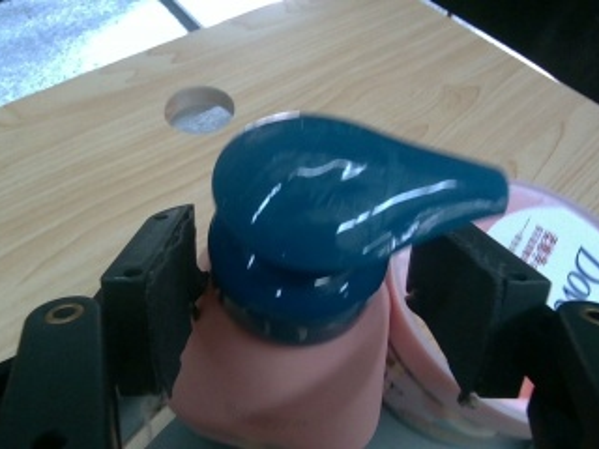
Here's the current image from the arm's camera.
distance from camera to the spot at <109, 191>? The camera is 240 mm from the spot at <109, 191>.
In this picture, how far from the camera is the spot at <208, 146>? I'd say 267 mm.
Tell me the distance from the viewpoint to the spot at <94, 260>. 214 mm or so.
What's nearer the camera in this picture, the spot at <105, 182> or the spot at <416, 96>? It's the spot at <105, 182>.
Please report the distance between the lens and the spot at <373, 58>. Looks like 334 mm.
